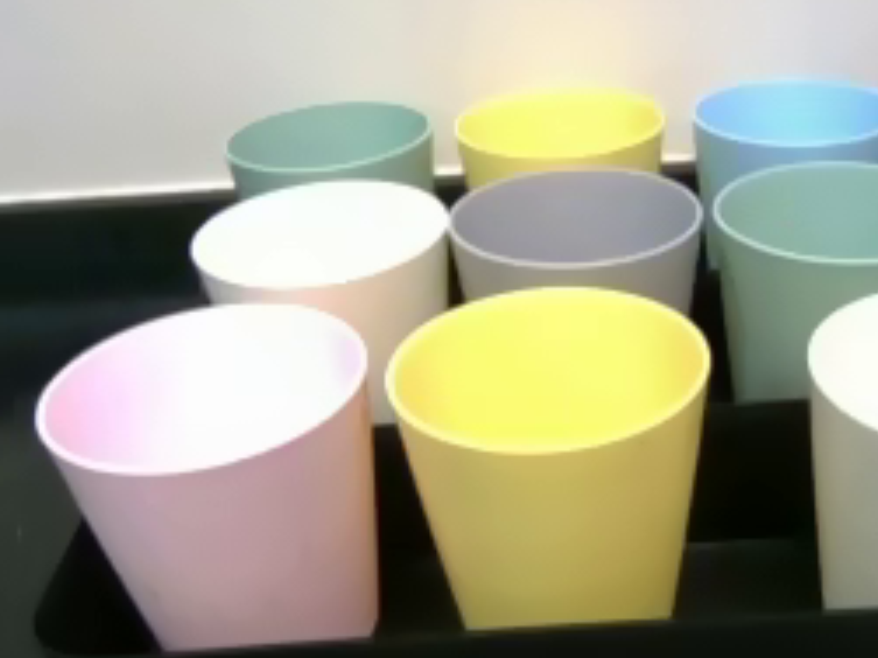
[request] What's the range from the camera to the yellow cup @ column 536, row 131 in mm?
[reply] 442 mm
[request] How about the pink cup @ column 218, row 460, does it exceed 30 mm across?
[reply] Yes
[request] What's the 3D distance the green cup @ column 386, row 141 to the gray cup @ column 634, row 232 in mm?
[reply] 139 mm
